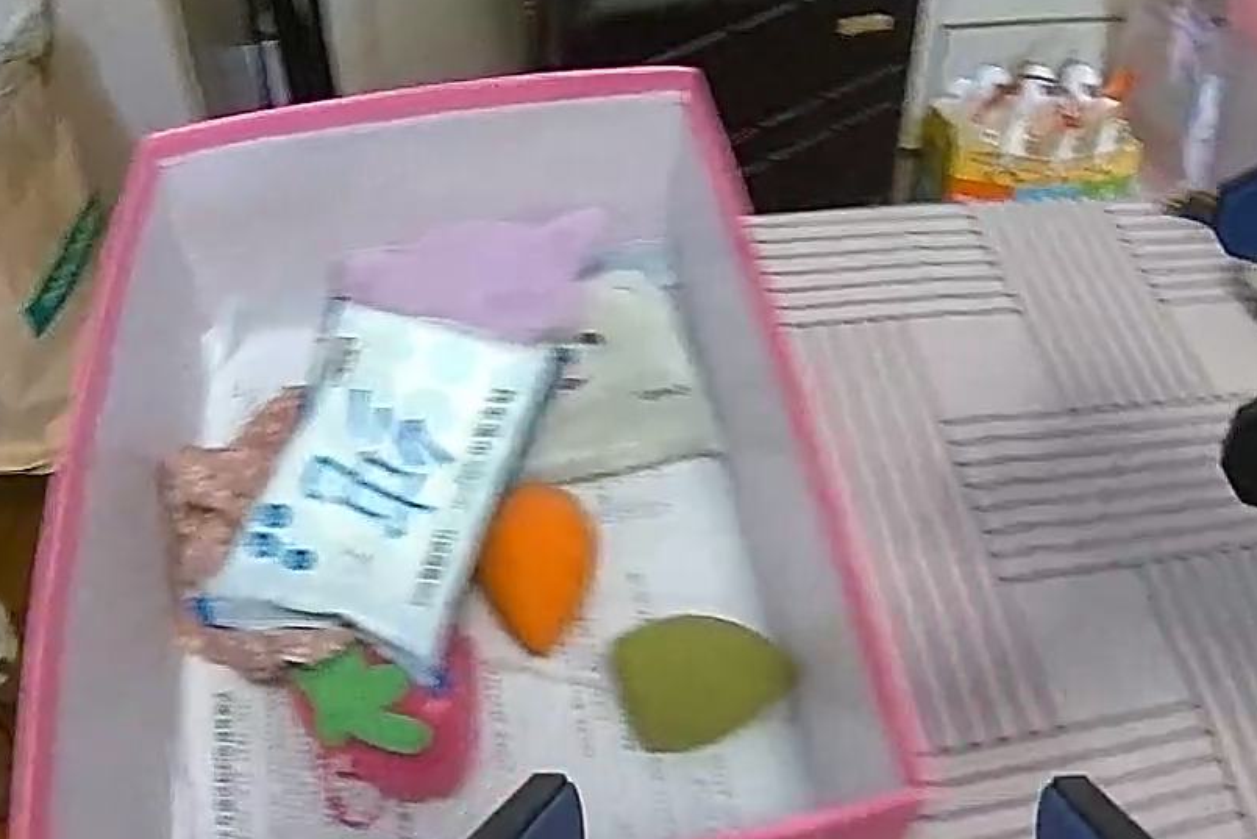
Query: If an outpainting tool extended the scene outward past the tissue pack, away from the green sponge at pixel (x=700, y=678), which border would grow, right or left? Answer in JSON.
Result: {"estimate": "left"}
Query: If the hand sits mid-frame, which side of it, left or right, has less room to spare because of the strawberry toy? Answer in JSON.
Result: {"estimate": "left"}
